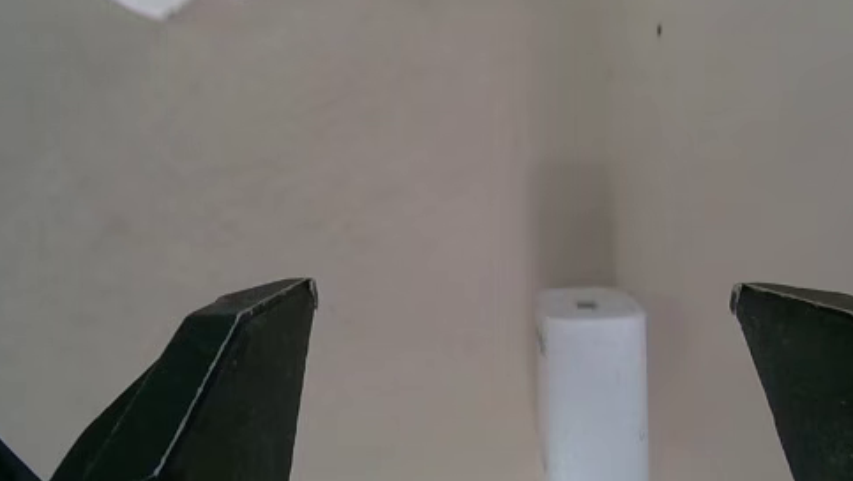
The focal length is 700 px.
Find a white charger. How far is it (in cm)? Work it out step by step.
Pixel: (594, 409)
Opposite edges: (539, 420), (647, 419)
Apparent size = sqrt((647 - 539)^2 + (420 - 419)^2) = 108 px
Actual size ≈ 2.5 cm
Distance = focal length * actual size / apparent size = 700 * 2.5 / 108 = 16.2 cm
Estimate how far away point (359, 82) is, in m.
0.19
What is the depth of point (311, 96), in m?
0.19
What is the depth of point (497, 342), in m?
0.19
